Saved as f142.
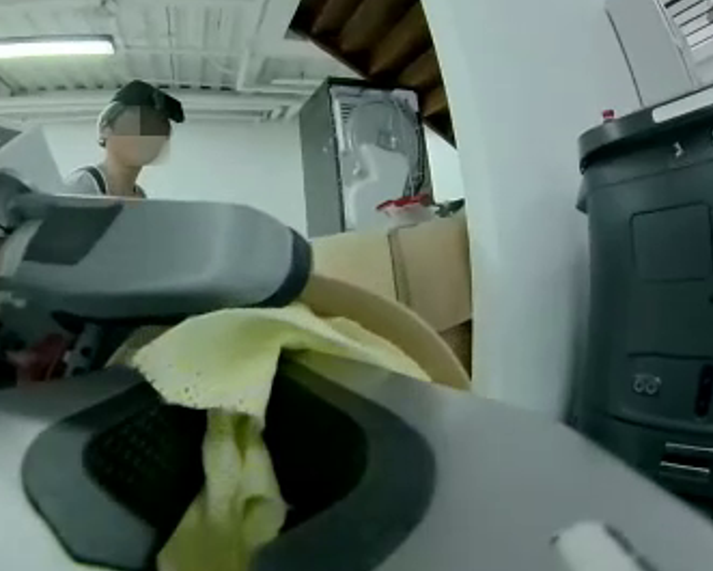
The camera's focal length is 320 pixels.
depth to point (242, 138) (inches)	115.8
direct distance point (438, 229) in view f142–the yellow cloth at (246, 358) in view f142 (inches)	31.3
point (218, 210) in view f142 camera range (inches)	3.0
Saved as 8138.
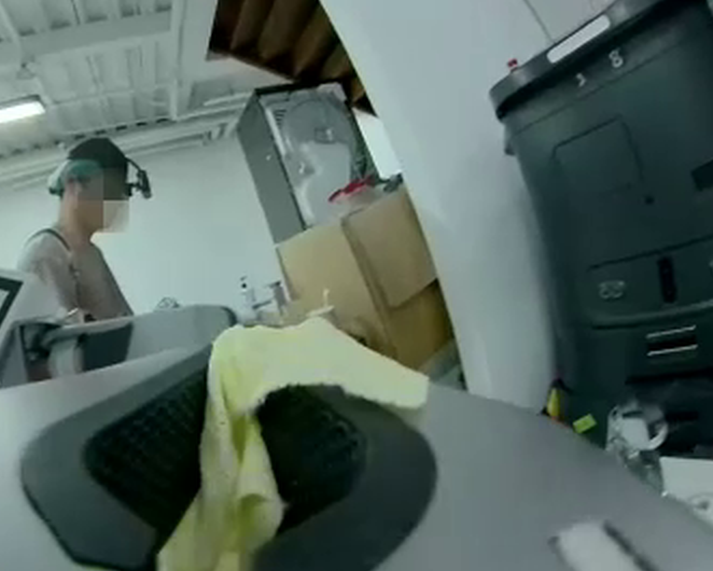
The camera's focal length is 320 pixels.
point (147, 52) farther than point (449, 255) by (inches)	27.5
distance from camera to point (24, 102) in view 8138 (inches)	43.3
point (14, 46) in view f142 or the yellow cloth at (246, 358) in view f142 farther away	point (14, 46) in view f142
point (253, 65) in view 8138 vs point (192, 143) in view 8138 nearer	point (253, 65) in view 8138
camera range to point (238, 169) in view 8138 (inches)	122.1
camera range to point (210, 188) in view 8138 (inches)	117.2
